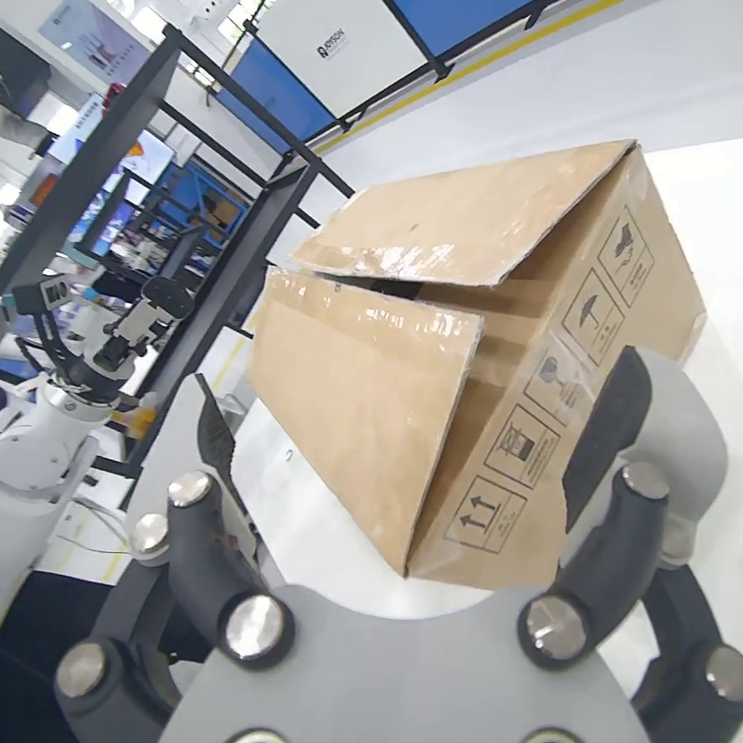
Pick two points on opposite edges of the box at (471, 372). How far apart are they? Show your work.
Physical size: about 25.6 cm
Endpoints: (328, 486), (666, 219)
Size in pixels = sqrt((666 - 328)^2 + (486 - 219)^2) = 431 px
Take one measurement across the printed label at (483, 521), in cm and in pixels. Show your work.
Physical size: about 3.3 cm
Endpoints: (471, 547), (501, 486)
Size in pixels = sqrt((501 - 471)^2 + (547 - 486)^2) = 68 px
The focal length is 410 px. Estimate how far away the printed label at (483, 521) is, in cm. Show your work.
Depth = focal length * physical size / size in pixels = 410 * 3.3 / 68 = 19.9 cm
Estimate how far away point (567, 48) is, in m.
1.889
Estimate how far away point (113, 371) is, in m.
0.440
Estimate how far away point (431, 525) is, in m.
0.184
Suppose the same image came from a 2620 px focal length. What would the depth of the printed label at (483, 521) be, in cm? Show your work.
Depth = focal length * physical size / size in pixels = 2620 * 3.3 / 68 = 127.1 cm
